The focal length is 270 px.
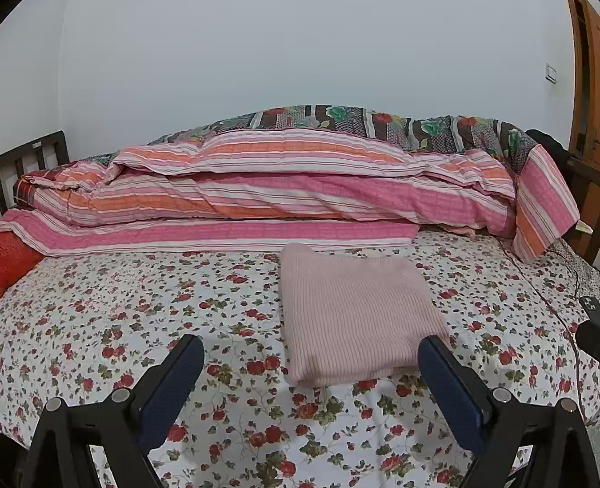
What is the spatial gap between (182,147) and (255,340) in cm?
54.8

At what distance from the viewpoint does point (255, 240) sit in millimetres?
587

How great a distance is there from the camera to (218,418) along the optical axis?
246 millimetres

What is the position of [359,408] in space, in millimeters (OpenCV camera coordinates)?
(65, 180, 258)

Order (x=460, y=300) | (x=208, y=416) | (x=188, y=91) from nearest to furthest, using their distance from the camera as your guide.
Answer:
(x=208, y=416) → (x=460, y=300) → (x=188, y=91)

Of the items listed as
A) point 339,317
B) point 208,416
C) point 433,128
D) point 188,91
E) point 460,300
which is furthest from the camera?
point 188,91

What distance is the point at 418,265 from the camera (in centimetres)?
51.9

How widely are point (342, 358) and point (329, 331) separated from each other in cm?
4.2

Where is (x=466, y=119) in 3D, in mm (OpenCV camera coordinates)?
(484, -379, 640)

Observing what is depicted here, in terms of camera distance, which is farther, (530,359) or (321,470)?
(530,359)

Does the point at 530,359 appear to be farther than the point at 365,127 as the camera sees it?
No

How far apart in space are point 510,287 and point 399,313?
0.325 meters

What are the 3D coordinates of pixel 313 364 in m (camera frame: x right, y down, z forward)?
(0.013, 0.125, 0.265)

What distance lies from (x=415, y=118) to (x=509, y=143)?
0.986ft

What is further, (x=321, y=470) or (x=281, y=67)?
(x=281, y=67)

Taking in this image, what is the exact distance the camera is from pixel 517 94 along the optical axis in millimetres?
681

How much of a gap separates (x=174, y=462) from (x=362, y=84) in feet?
3.078

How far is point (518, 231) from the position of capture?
55.9cm

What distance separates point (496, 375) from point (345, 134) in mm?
616

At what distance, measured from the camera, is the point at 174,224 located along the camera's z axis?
0.633 m

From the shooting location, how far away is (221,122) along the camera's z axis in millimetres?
712

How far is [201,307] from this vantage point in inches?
15.87

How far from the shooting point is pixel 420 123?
2.297 feet
